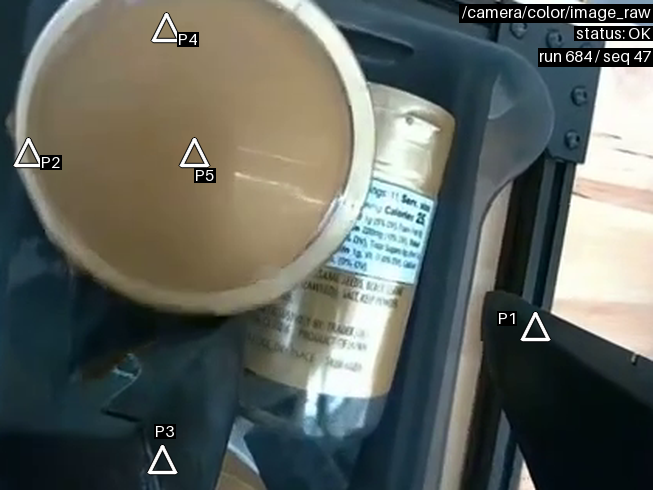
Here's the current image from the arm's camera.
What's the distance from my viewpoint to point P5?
Around 8.3 centimeters

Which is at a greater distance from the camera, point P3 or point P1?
Point P1

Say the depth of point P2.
Around 7.8 centimeters

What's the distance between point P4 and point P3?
Around 6.5 centimeters

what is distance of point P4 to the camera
Around 8.1 centimeters

